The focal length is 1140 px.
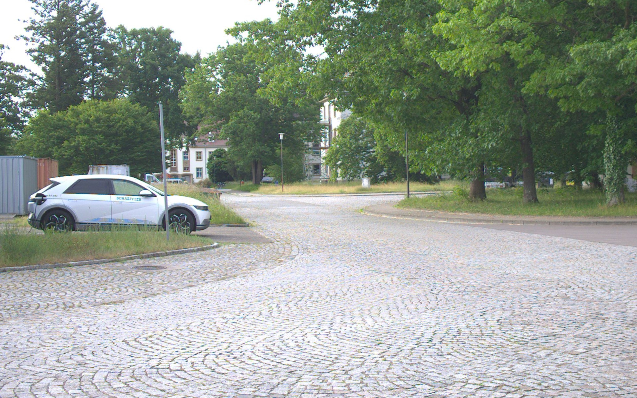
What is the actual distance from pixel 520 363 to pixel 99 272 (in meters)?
11.9

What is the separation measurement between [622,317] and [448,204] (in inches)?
1431

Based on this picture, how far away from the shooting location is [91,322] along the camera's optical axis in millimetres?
12722

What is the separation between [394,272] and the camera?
18023 mm

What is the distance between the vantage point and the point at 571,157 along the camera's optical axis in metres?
47.1

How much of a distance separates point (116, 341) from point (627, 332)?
4.80 meters

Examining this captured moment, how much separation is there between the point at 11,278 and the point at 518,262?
27.6 feet

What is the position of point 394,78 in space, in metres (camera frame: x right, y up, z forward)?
(3.14, 4.92, 46.76)

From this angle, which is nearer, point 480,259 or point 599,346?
point 599,346

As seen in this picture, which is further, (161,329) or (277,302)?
(277,302)

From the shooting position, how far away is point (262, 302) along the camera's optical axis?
1371cm

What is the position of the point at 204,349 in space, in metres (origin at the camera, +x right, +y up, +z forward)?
(-0.99, -1.30, 9.93)

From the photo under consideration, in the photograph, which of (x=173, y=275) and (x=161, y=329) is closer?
(x=161, y=329)

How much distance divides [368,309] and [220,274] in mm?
6976

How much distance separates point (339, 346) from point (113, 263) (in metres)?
11.8

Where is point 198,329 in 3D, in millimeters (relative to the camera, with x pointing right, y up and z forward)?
(-1176, -1275, 11187)

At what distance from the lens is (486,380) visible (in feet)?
27.8

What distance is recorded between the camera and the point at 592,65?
31.2m

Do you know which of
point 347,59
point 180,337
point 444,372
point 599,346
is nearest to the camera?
point 444,372

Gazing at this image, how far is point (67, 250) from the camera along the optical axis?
21.3m

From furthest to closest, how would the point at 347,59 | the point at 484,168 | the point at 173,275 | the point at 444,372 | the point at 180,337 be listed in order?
the point at 347,59 → the point at 484,168 → the point at 173,275 → the point at 180,337 → the point at 444,372

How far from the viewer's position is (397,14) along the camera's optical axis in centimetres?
3941

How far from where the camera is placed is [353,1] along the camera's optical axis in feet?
139
